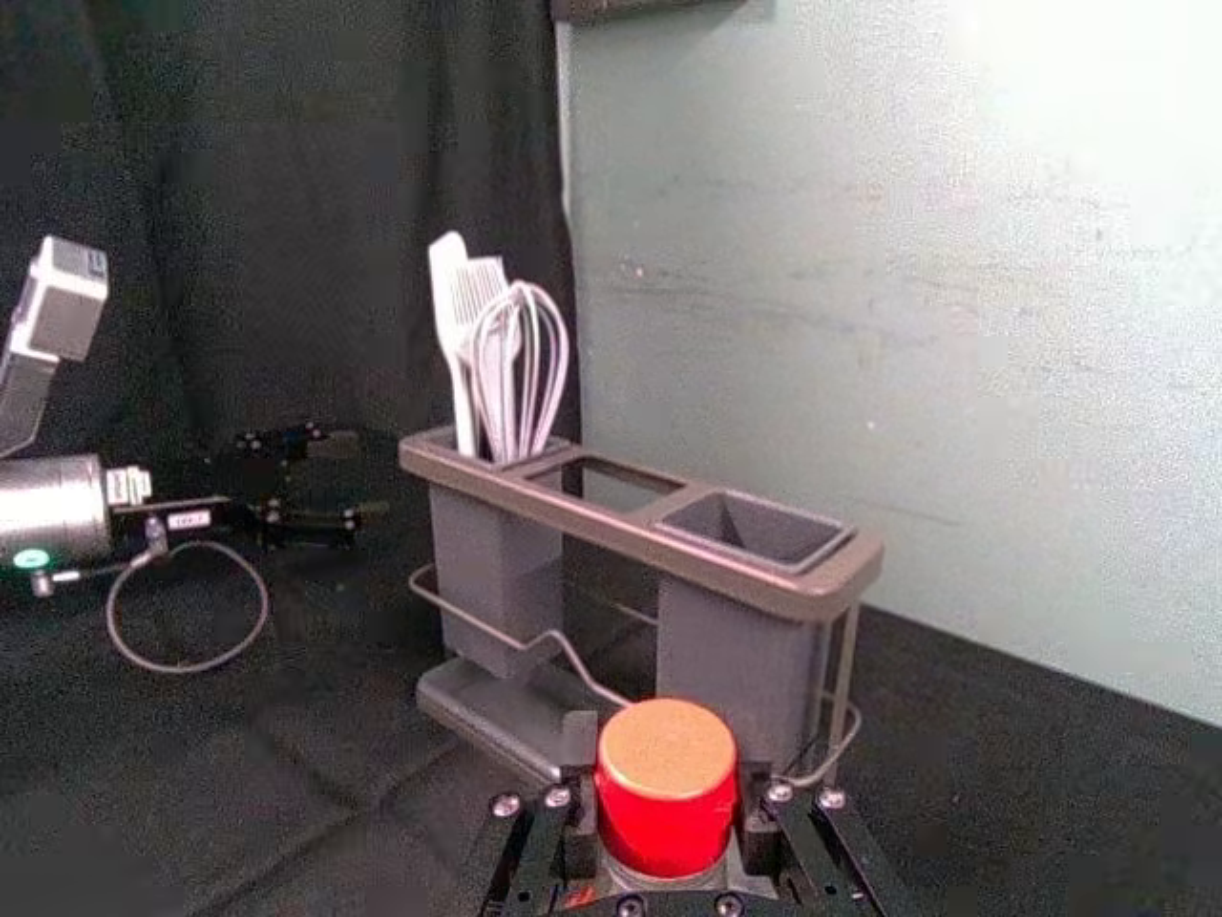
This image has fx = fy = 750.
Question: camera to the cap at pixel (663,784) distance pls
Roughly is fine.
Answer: 0.13 m.

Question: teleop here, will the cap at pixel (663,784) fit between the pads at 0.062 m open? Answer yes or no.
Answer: Yes.

